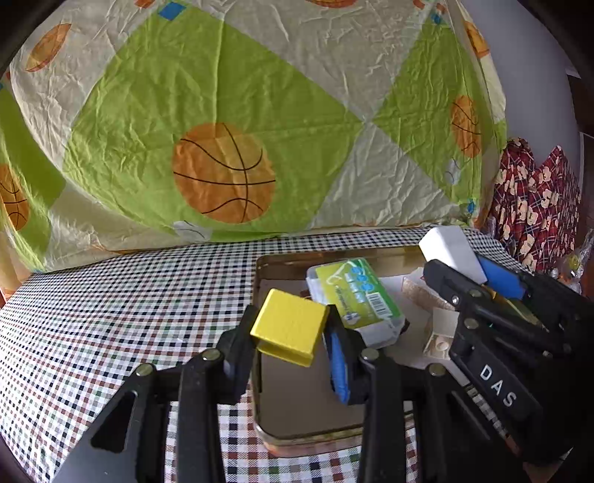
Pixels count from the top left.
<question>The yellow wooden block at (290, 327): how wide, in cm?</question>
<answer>Approximately 2.8 cm.</answer>
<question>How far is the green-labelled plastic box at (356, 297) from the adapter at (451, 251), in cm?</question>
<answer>Straight line: 7.1 cm.</answer>
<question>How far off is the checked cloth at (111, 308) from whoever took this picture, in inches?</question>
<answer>Roughly 9.1 in.</answer>
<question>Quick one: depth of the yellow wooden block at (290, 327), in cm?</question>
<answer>It's about 9.2 cm away.</answer>
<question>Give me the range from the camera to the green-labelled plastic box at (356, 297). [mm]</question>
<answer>The green-labelled plastic box at (356, 297) sits about 146 mm away.</answer>
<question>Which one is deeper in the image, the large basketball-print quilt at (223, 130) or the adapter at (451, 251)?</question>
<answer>The farther one is the large basketball-print quilt.</answer>
